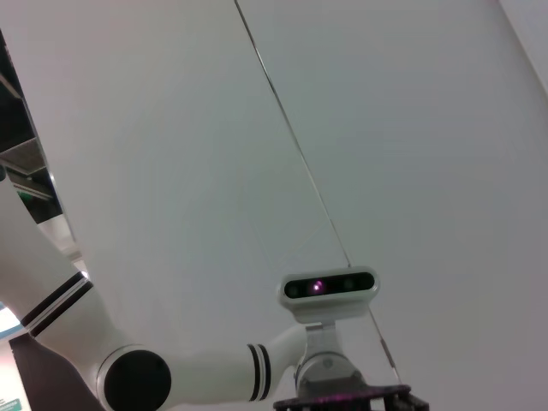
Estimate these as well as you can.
Distance of the spot at (408, 216) from the lens? Report lengths in cm. Format: JSON
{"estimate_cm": 79}
Distance of the spot at (299, 75) from the lens? Report lengths in cm. Format: JSON
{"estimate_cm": 82}
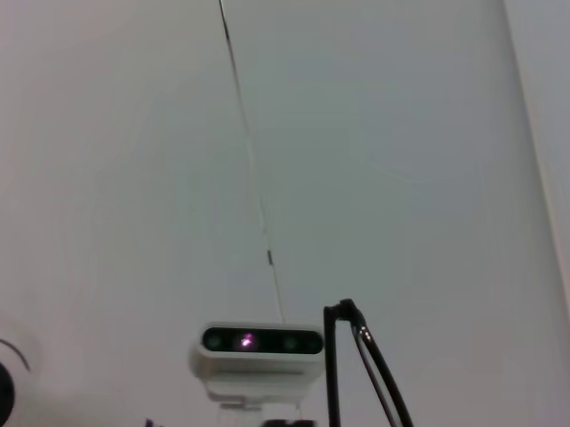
Distance of the spot at (103, 189) from the lens? Report lengths in cm. Format: JSON
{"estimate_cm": 75}
Distance of the spot at (400, 35) from the lens? Report lengths in cm. Format: JSON
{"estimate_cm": 76}
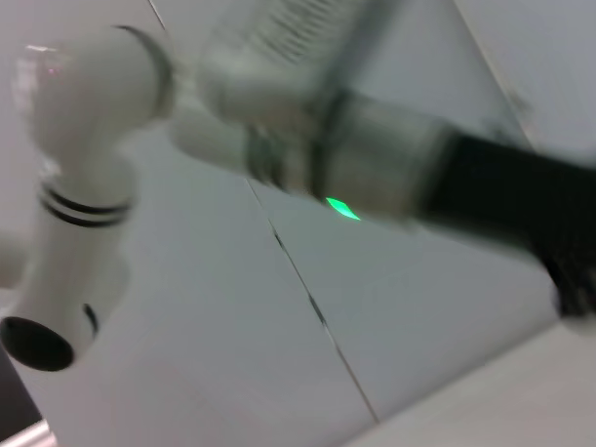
Distance of the spot at (143, 304) from the lens? Report lengths in cm. Format: JSON
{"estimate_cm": 80}
Distance of the spot at (439, 425) from the lens? Report lengths in cm. Format: JSON
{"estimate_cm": 75}
